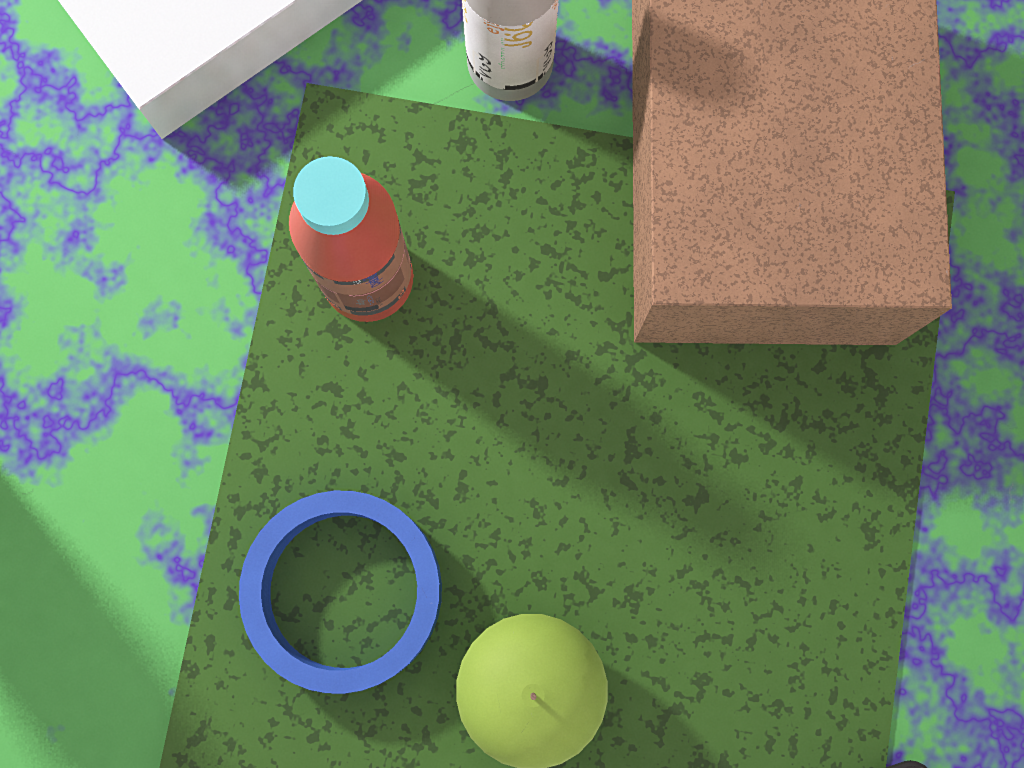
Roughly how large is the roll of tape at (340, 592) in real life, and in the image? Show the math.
Actual span: about 9.8 cm
Edge pixels: (239, 592), (441, 592)
Apparent span = 441 - 239 = 202 px
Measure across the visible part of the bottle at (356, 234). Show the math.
Actual span: about 4.6 cm
Edge pixels: (304, 261), (396, 215)
Apparent span = sqrt((396 - 304)^2 + (261 - 215)^2) = 103 px
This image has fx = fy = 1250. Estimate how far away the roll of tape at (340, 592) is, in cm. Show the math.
Distance from the camera = focal length * actual span / apparent span = 1250 * 9.8 / 202 = 60.6 cm
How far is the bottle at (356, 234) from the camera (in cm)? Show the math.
Distance from the camera = focal length * actual span / apparent span = 1250 * 4.6 / 103 = 55.8 cm
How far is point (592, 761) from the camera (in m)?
0.617
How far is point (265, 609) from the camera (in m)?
0.613
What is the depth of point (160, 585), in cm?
63.3
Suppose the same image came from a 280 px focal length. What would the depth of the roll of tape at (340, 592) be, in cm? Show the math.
Distance from the camera = focal length * actual span / apparent span = 280 * 9.8 / 202 = 13.6 cm
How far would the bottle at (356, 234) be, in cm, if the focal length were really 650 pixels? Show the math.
Distance from the camera = focal length * actual span / apparent span = 650 * 4.6 / 103 = 29.0 cm
